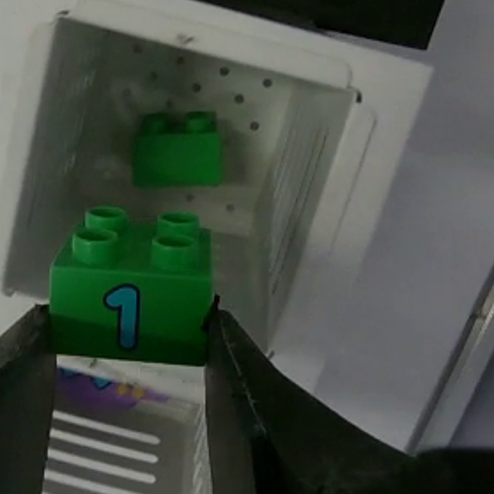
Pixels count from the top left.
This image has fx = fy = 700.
The estimated width of the green block at pixel (130,284) is 3.1 centimeters.
As far as I can tell, the green block at pixel (130,284) is 13.4 centimeters from the camera.
